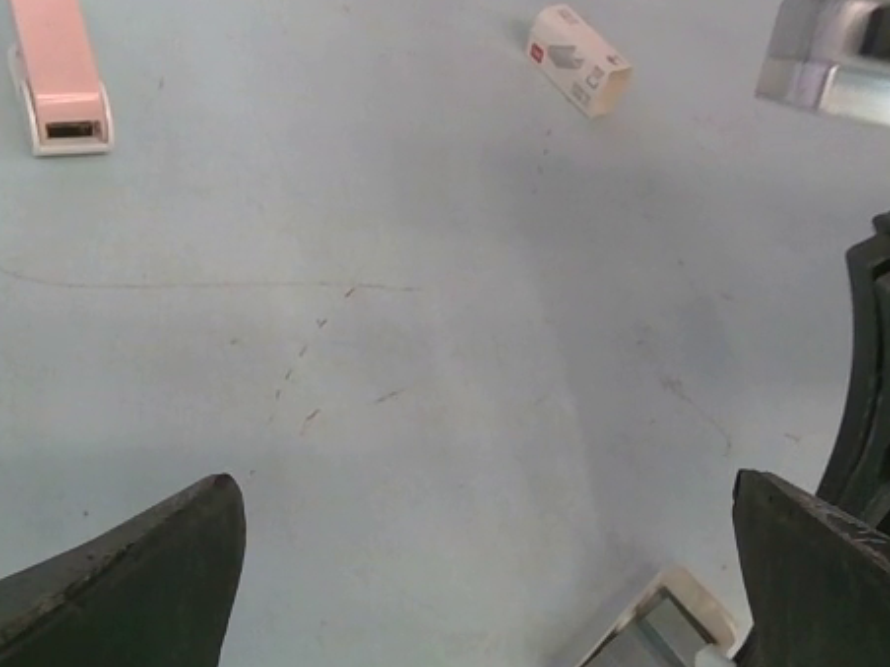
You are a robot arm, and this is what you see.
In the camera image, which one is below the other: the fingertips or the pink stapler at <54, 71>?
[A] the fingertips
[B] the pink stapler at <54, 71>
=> [A]
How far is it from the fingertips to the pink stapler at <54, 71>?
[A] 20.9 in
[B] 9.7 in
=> [B]
